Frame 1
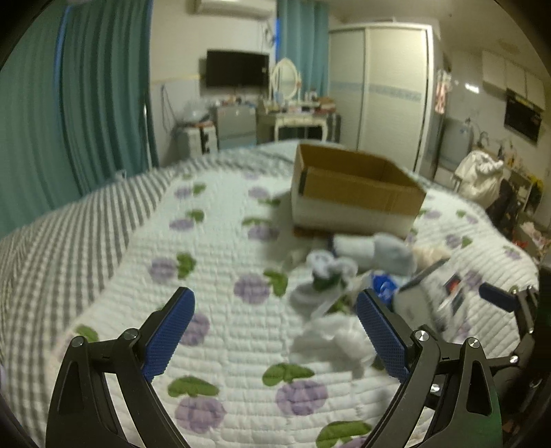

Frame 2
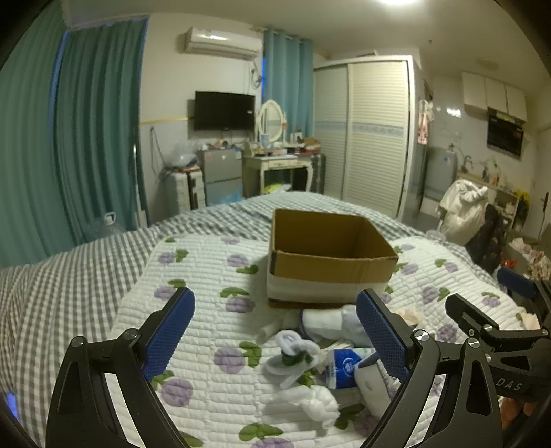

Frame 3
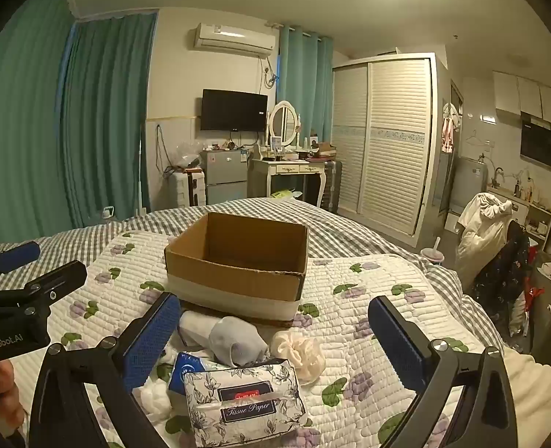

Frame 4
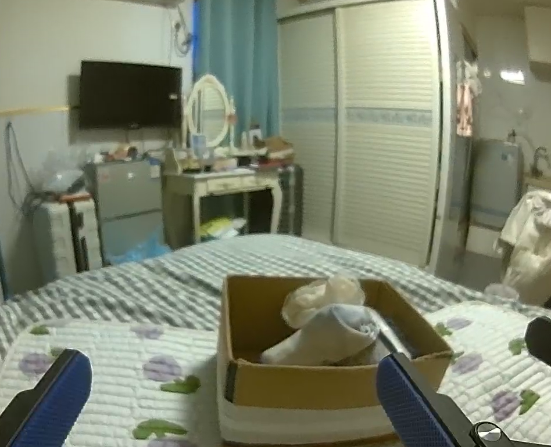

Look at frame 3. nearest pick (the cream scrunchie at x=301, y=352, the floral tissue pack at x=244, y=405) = floral tissue pack
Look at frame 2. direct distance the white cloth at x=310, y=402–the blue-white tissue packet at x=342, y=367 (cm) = 5.7
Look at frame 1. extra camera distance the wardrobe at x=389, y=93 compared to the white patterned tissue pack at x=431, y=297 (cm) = 162.7
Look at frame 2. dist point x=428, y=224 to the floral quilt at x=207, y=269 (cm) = 307.2
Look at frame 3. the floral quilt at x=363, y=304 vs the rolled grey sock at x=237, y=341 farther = floral quilt
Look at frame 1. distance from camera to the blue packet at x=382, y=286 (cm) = 20.4
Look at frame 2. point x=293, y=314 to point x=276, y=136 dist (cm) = 253.4
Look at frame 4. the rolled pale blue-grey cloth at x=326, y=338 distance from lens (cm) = 34.6
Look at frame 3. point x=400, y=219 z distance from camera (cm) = 220.1
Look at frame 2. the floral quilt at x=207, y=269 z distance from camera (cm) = 41.6
